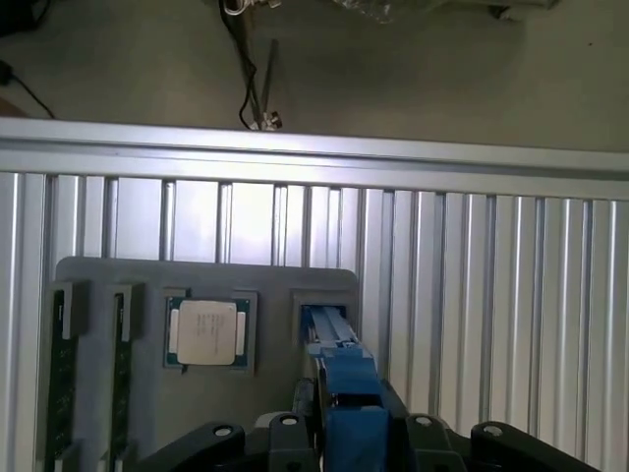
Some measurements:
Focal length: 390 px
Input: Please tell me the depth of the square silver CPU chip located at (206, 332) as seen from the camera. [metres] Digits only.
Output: 0.251
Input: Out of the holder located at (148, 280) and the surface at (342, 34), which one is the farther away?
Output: surface at (342, 34)
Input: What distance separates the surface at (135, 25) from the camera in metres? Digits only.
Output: 1.082
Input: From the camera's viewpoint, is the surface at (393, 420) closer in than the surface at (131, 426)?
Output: yes
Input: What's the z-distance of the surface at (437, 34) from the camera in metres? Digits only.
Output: 1.167
